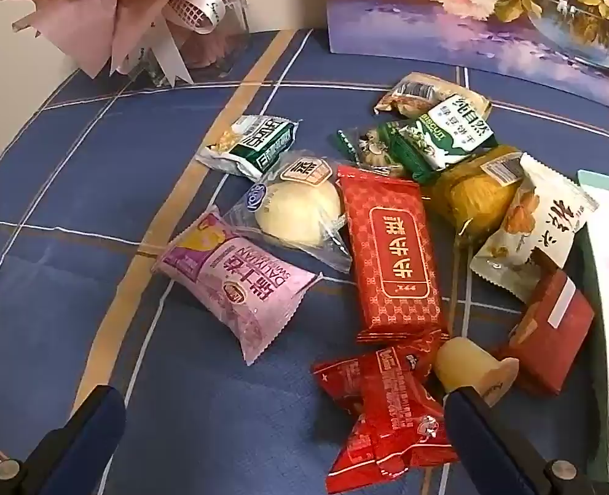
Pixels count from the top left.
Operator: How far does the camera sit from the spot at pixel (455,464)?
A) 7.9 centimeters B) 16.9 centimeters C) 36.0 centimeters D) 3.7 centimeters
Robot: B) 16.9 centimeters
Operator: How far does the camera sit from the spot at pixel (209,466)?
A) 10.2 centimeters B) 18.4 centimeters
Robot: B) 18.4 centimeters
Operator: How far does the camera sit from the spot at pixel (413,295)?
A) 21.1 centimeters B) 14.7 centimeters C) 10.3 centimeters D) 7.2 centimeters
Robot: A) 21.1 centimeters
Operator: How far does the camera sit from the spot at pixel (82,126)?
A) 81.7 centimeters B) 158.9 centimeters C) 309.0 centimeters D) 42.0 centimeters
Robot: D) 42.0 centimeters
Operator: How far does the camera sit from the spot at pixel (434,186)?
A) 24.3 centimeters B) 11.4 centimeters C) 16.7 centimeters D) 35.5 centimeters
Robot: A) 24.3 centimeters
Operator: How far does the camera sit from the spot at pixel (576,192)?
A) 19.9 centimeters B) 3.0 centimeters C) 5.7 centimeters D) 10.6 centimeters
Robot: A) 19.9 centimeters
